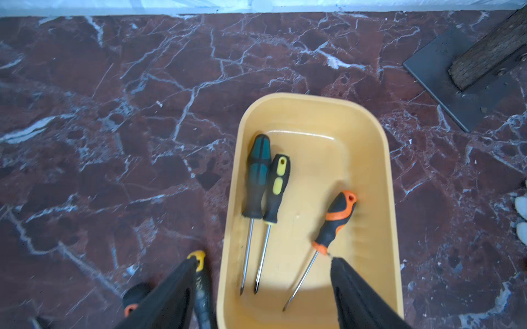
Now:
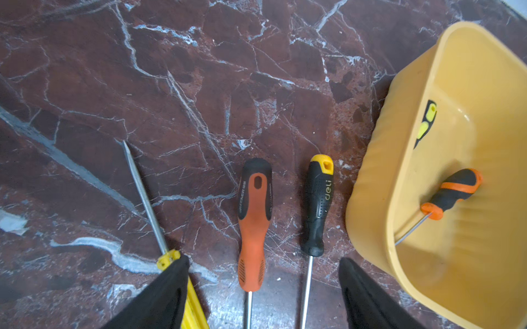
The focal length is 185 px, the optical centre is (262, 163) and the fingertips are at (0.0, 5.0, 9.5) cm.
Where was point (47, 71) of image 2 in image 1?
out of view
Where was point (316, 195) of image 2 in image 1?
[192, 292]
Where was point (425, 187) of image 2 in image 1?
[312, 222]
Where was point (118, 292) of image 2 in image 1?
out of view
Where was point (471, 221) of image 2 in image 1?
[360, 241]
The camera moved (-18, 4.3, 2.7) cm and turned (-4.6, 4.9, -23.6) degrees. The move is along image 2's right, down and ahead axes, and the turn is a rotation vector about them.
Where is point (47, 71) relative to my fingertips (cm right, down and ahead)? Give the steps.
Match in image 1: out of view, so can't triangulate
Estimated depth ≈ 14.9 cm
Right of the camera ≈ -17.4 cm
Down from the camera ≈ -7.0 cm
From the fingertips = (right, down, depth) − fingertips = (-17.4, -7.0, 14.9) − (0.0, 5.0, 9.5) = (-17.4, -12.0, 5.4) cm
Between the fingers? no
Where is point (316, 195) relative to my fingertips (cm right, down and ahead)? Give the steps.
Match in image 1: (192, 292)
Lens distortion: small
With the camera's turn undone = (192, 292) rotated by (4.6, -4.9, 23.6) degrees = (134, 236)
Parallax in x = 134 − 316 = -182 px
Pixels from centre = 134 − 262 = -128 px
Depth = (focal length × move right − pixels from centre × move ahead) ÷ parallax = (185 × (-18) − (-128) × 2.7) ÷ (-182) = (-3330 − (-345.6)) ÷ (-182) = -2984.4 ÷ (-182) = 16.4 cm
Right of the camera ≈ 4.7 cm
Down from the camera ≈ 2.7 cm
From the fingertips = (right, down, depth) − fingertips = (4.7, 2.7, 16.4) − (0.0, 5.0, 9.5) = (4.7, -2.3, 6.9) cm
Between the fingers? no
